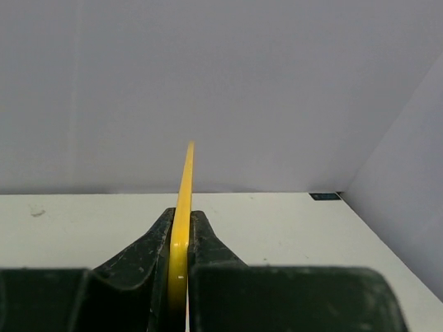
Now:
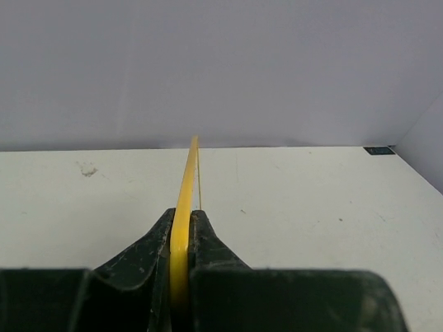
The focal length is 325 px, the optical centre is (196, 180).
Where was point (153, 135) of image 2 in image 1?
[100, 182]
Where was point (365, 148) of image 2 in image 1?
[311, 194]
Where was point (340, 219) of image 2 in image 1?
[264, 259]
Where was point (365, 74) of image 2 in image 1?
[293, 130]
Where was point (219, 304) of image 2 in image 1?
on the gripper
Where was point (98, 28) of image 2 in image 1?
[42, 100]
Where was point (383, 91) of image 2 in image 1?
[315, 144]
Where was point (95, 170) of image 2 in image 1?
[43, 211]
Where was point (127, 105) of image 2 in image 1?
[73, 158]
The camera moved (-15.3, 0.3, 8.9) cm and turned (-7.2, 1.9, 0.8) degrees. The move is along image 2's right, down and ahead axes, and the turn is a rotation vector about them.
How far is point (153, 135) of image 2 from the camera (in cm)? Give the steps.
In image 1: (100, 182)
Lens distortion: small
With the camera's turn undone = (100, 182) rotated by (7.2, -1.9, -0.8) degrees = (87, 142)
Disparity in x = 87 - 153 = -66 px
Pixels from centre = 87 - 196 = -109 px
Depth = (focal length * move right - pixels from centre * move ahead) / disparity = (325 * (-15.3) - (-109) * 8.9) / (-66) = (-4972.5 - (-970.1)) / (-66) = -4002.4 / (-66) = 60.6 cm
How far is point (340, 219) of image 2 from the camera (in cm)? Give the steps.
In image 1: (264, 259)
Lens distortion: small
With the camera's turn undone = (264, 259) rotated by (7.2, -1.9, -0.8) degrees = (252, 216)
Disparity in x = 252 - 340 = -88 px
Pixels from centre = 252 - 196 = 56 px
Depth = (focal length * move right - pixels from centre * move ahead) / disparity = (325 * (-15.3) - 56 * 8.9) / (-88) = (-4972.5 - 498.4) / (-88) = -5470.9 / (-88) = 62.2 cm
